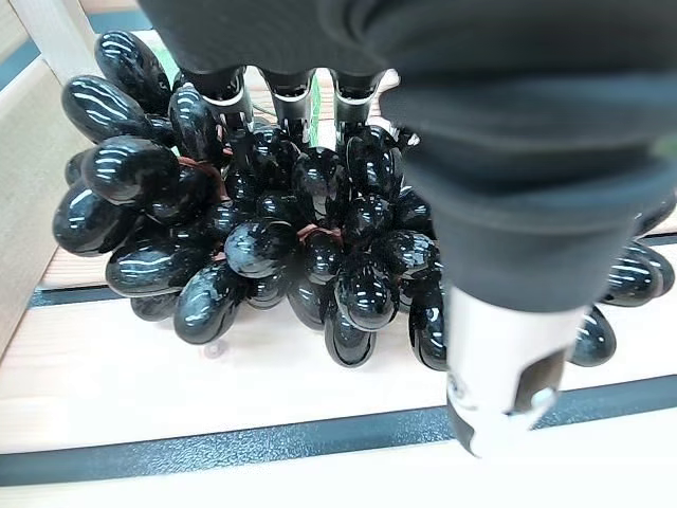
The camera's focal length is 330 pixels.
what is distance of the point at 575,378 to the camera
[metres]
0.148 metres.

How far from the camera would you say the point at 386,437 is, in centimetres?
13.6 centimetres.

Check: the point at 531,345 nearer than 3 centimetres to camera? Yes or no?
No.

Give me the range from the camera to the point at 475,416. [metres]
0.081 metres.

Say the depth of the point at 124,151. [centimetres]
9.6 centimetres.

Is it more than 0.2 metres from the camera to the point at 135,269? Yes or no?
No.

